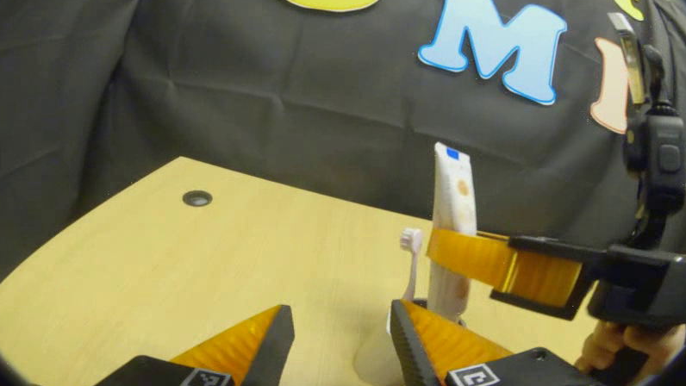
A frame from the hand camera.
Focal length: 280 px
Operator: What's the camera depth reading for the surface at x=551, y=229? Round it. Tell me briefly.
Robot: The depth is 0.70 meters.
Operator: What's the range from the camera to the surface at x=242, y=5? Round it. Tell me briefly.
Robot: About 0.50 meters from the camera.
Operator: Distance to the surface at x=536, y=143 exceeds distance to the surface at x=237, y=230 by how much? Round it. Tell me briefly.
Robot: I'd say 0.16 meters.
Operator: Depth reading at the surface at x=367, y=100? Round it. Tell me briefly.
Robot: Around 0.60 meters.
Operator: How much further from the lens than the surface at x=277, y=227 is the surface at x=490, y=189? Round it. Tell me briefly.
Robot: I'd say 0.19 meters.
